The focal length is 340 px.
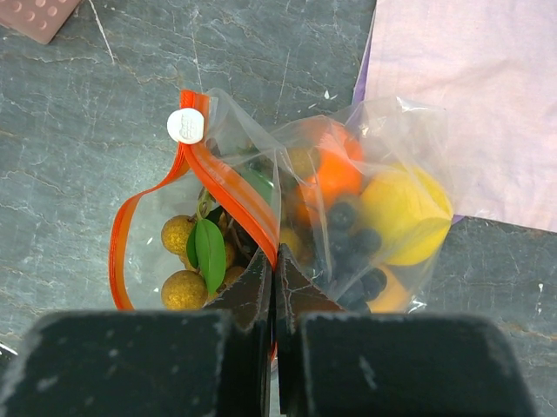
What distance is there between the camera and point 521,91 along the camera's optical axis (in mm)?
303

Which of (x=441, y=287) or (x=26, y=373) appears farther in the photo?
(x=441, y=287)

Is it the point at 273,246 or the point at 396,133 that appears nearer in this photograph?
the point at 273,246

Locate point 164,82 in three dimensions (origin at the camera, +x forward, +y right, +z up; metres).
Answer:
(0.315, -0.106, 0.118)

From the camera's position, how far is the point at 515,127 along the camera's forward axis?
31.1 centimetres

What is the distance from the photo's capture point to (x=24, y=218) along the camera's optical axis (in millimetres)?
320

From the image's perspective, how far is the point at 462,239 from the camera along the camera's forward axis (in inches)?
12.99

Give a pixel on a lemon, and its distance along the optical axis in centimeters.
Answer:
[405, 213], 29.3 centimeters

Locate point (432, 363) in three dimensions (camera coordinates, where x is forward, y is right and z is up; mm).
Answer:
(31, 14, -14)

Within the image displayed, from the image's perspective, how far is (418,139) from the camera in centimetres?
31.4

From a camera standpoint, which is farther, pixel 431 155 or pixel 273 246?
pixel 431 155

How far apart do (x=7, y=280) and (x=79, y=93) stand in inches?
7.58

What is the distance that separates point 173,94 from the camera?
31.6 centimetres

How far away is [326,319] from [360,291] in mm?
284

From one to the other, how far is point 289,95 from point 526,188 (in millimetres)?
240

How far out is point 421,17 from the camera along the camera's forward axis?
11.85 inches

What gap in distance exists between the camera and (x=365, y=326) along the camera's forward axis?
3.3 centimetres

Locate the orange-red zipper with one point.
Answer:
[231, 191]

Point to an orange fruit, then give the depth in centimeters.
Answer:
(335, 173), 28.5 centimeters

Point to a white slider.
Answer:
[186,126]

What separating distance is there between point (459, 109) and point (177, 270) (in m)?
0.30
